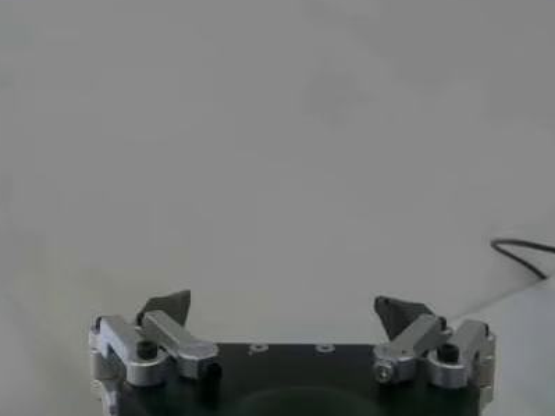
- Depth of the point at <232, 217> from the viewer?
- 636 millimetres
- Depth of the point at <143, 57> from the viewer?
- 585 millimetres
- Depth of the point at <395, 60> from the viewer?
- 615 millimetres
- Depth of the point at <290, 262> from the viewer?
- 656 millimetres
